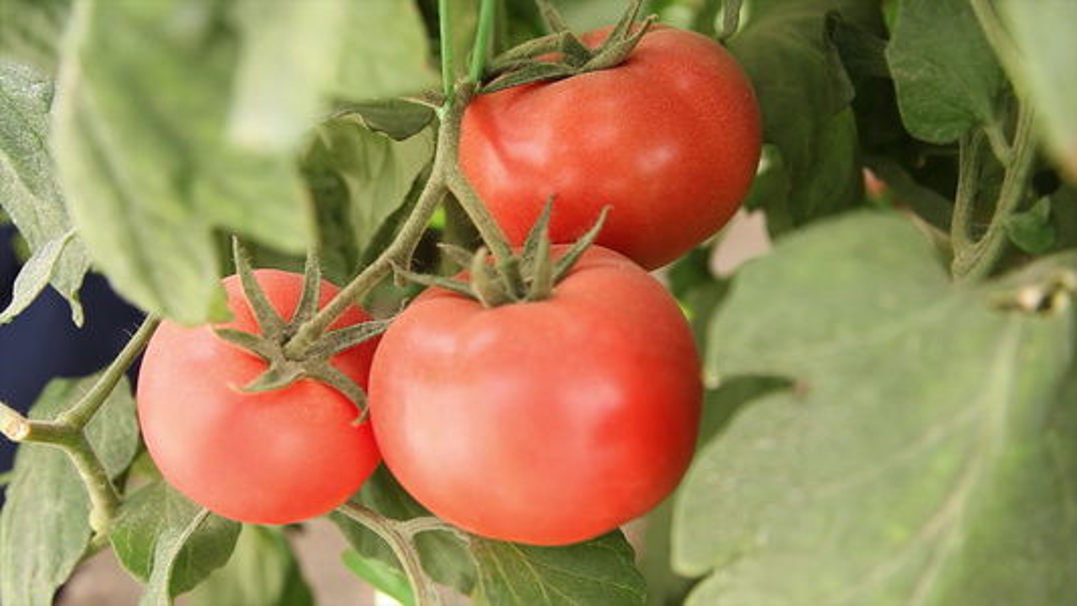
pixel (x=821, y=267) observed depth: 33 cm
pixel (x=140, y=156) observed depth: 31 cm
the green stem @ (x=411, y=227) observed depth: 40 cm
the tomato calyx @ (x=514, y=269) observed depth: 38 cm
